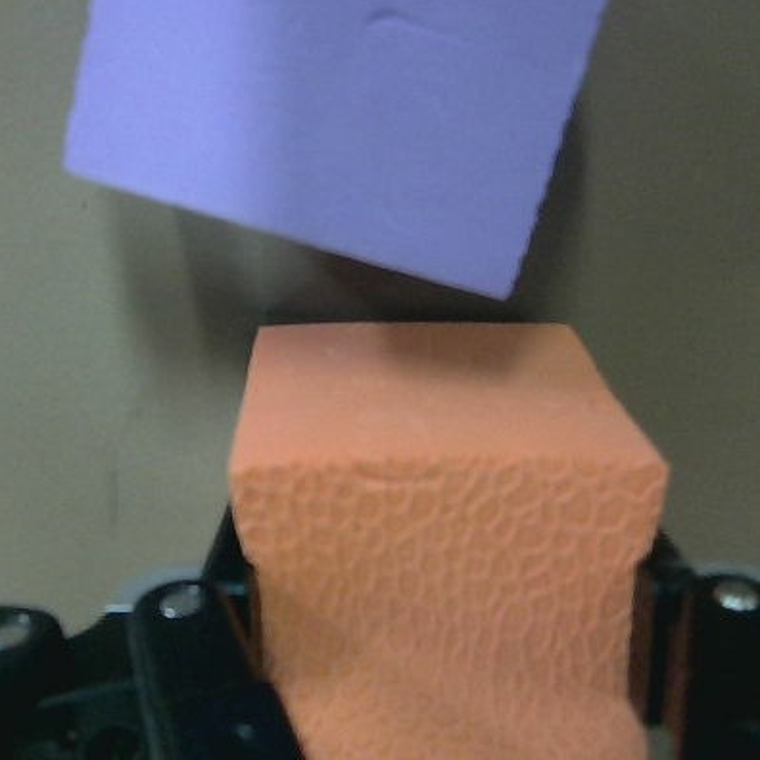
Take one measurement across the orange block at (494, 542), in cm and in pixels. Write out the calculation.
True size ≈ 5.6 cm
Endpoints: (242, 542), (649, 542)
Apparent size = 649 - 242 = 407 px
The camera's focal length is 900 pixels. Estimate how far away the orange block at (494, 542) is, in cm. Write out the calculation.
Depth = focal length * true size / apparent size = 900 * 5.6 / 407 = 12.4 cm
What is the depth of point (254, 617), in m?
0.12
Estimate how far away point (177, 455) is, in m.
0.19
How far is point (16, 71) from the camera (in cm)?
17.0
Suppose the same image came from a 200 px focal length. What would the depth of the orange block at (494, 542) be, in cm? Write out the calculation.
Depth = focal length * true size / apparent size = 200 * 5.6 / 407 = 2.8 cm
